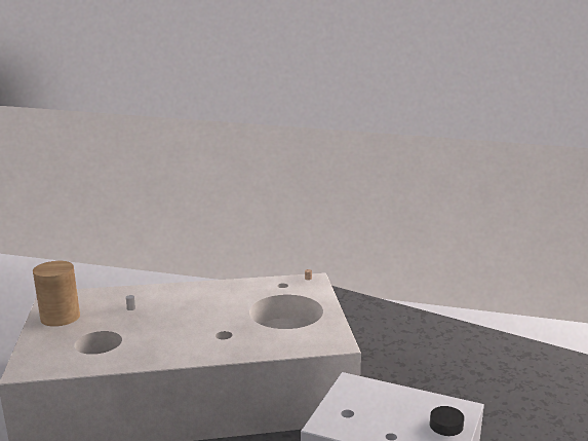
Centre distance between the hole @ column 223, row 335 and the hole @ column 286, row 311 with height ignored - 5.3 cm
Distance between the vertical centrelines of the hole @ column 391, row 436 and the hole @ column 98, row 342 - 20.7 cm
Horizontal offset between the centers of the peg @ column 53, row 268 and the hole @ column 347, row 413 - 22.6 cm
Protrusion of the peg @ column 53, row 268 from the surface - 3.7 cm
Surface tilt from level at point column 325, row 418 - 0°
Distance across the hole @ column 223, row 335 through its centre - 1.1 cm
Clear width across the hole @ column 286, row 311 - 5.2 cm
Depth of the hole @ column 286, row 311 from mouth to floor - 2.0 cm
